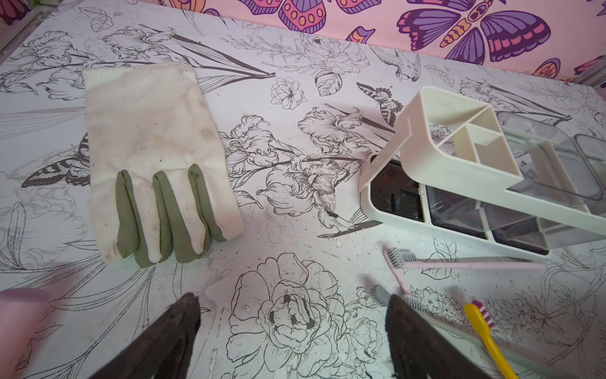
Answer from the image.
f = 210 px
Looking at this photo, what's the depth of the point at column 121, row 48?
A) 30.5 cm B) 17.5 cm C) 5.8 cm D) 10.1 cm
A
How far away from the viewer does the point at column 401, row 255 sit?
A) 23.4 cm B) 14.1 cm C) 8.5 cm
A
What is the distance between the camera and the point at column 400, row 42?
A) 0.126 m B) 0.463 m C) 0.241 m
B
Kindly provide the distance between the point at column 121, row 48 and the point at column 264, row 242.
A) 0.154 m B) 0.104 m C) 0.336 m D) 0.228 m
C
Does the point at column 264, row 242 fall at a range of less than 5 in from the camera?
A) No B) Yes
A
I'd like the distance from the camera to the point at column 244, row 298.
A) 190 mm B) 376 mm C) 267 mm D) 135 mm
A
